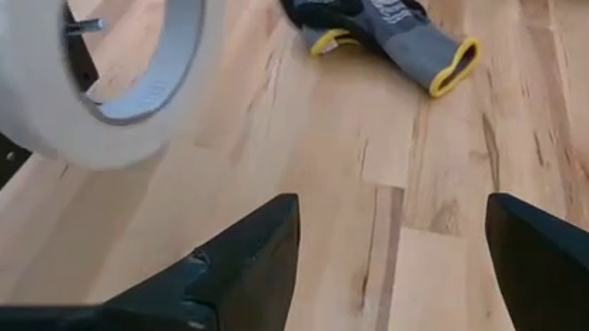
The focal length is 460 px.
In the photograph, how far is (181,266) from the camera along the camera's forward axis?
0.073m

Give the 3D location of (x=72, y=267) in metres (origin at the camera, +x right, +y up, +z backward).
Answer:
(-0.131, -0.060, -0.299)

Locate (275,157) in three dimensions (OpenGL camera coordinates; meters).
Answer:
(-0.013, 0.006, -0.346)

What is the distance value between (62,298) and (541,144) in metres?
0.350

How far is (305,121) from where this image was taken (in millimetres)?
366

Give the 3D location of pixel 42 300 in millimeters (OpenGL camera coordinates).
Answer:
(-142, -76, -288)

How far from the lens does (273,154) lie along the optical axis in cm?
34.7

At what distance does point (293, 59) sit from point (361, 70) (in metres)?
0.062

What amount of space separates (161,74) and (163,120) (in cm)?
2.2

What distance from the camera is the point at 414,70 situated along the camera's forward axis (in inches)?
14.98

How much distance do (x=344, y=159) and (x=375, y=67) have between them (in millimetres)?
107

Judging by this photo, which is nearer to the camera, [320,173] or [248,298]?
[248,298]

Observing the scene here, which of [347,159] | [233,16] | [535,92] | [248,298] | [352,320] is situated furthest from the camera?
[233,16]

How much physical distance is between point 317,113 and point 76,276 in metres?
0.196

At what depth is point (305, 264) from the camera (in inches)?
11.71

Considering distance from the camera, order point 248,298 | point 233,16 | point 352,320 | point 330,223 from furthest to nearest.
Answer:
point 233,16, point 330,223, point 352,320, point 248,298

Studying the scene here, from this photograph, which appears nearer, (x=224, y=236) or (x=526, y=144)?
(x=224, y=236)

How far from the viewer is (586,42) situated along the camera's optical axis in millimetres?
430

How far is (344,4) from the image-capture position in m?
0.406

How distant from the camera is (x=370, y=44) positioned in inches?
15.67

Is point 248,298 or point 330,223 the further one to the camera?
point 330,223

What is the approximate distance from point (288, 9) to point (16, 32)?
345 millimetres

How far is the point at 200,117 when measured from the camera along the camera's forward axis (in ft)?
1.210
